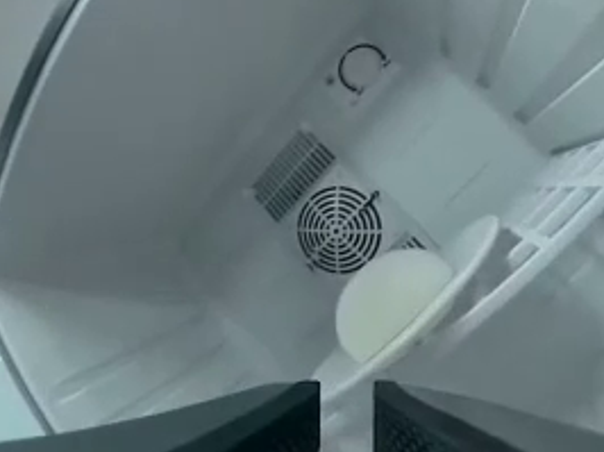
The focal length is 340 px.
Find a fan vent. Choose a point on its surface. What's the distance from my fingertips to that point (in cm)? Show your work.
Where the fingertips would meet: pixel (313, 378), depth ≈ 10.7 cm
Fan vent: pixel (339, 228), depth ≈ 31.2 cm
Forward = object depth - fingertip depth = 31.2 - 10.7 = 20.5 cm
Right of the fingertips ≈ 1.1 cm
Down from the fingertips ≈ -4.2 cm
Total distance = √(forward² + right² + down²) = √(20.5² + 1.1² + (-4.2)²) = 21.0 cm
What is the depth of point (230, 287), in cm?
36.0
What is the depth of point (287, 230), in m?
0.335
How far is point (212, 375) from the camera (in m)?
0.300
